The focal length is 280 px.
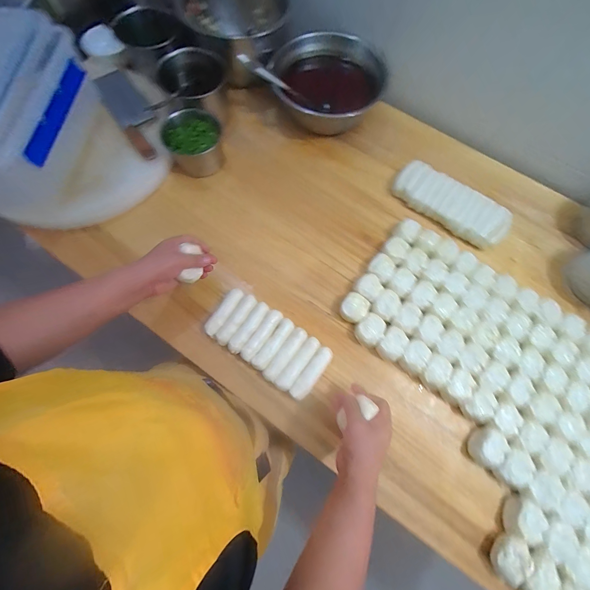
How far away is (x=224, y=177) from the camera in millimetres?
641

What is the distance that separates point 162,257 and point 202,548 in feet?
1.231

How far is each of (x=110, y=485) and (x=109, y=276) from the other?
0.940 ft

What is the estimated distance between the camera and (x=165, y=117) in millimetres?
598

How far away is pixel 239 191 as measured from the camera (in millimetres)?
636

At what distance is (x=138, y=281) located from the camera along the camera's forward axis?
0.416 metres

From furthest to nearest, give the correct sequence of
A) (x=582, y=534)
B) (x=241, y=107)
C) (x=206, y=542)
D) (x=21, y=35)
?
(x=241, y=107) → (x=21, y=35) → (x=582, y=534) → (x=206, y=542)

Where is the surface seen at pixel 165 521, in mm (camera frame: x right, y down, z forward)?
(-100, 175, 212)

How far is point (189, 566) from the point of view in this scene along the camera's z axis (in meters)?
0.208

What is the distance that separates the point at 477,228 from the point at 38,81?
86.2 cm

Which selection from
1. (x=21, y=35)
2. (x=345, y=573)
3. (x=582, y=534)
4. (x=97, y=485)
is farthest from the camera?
(x=21, y=35)

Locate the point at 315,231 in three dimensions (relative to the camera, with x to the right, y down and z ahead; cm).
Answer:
(4.6, -14.1, 61.1)

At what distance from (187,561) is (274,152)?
0.705 meters

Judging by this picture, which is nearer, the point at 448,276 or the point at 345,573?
the point at 345,573

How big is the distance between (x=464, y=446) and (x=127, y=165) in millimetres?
852

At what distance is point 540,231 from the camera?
24.43 inches

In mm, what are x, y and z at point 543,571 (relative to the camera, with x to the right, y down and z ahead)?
(365, 407, 405)

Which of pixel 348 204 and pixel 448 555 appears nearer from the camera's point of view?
pixel 448 555

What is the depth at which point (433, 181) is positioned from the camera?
1.989ft

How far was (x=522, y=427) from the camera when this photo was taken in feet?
1.529

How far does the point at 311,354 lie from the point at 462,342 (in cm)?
28.1

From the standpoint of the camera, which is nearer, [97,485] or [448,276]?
[97,485]

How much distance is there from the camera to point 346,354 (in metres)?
0.527
